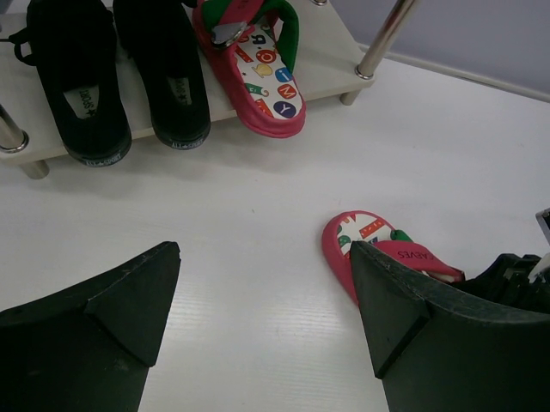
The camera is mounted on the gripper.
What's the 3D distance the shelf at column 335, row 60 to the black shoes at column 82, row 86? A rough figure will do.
approximately 14 inches
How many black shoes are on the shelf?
Two
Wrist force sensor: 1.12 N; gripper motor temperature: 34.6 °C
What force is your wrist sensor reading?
My wrist force sensor reads 1.12 N.
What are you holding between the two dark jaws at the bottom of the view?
Nothing
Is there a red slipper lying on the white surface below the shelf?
Yes
